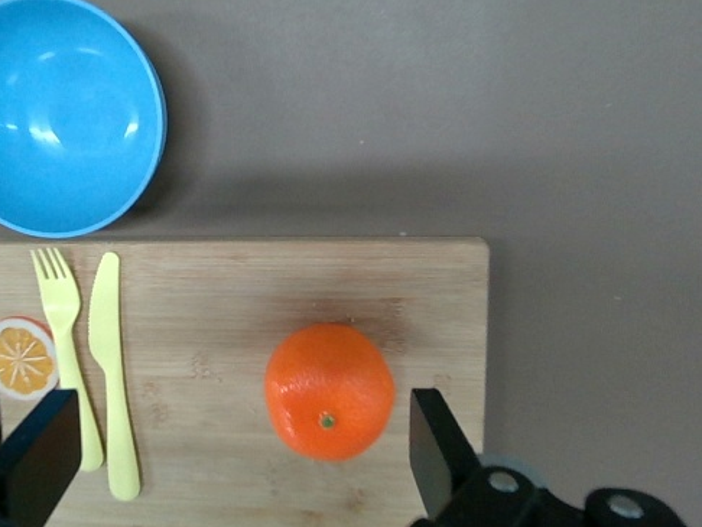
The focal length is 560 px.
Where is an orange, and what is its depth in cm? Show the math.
Location: (330, 389)
Edges: (330, 324), (330, 459)
Apparent span = 459 - 324 = 135 px
True span ~ 7.4 cm
Distance = focal length * true span / apparent span = 560 * 7.4 / 135 = 30.7 cm
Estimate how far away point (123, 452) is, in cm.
37.7
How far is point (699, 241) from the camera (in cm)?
33.2
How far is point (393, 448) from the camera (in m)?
0.362
